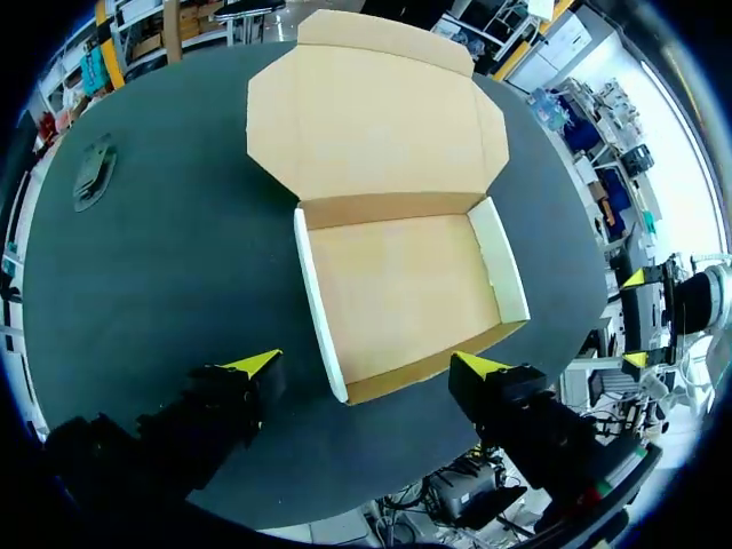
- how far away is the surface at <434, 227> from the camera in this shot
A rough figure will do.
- 24 cm
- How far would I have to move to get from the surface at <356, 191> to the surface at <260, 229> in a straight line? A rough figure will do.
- 9 cm
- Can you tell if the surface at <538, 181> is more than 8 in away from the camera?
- yes
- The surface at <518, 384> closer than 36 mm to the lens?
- no
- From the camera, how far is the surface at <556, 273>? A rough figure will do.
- 30 cm
